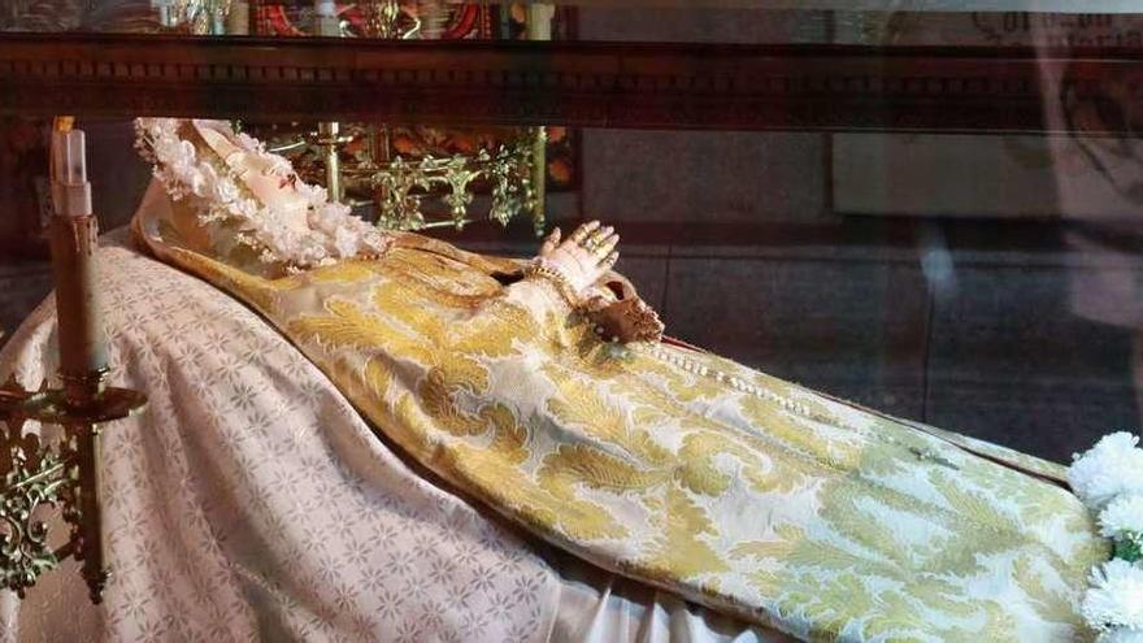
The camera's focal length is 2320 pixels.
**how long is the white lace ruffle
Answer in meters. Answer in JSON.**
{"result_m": 0.41}

